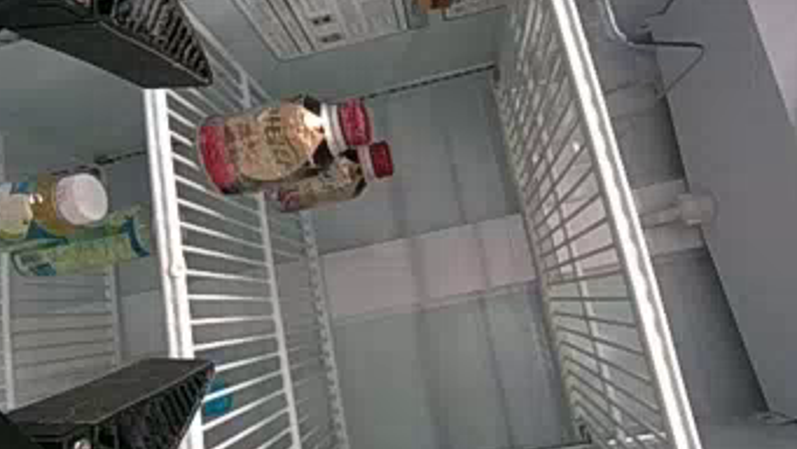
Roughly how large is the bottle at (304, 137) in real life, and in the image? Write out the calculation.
Real span: about 13.2 cm
Opposite edges: (202, 162), (371, 122)
Span in pixels = sqrt((371 - 202)^2 + (162 - 122)^2) = 174 px
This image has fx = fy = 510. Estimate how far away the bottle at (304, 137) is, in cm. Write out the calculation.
Depth = focal length * real span / span in pixels = 510 * 13.2 / 174 = 38.7 cm
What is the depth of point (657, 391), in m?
0.277
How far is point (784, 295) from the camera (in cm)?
47.2
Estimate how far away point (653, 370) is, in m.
0.276
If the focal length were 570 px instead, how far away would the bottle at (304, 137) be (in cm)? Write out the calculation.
Depth = focal length * real span / span in pixels = 570 * 13.2 / 174 = 43.2 cm
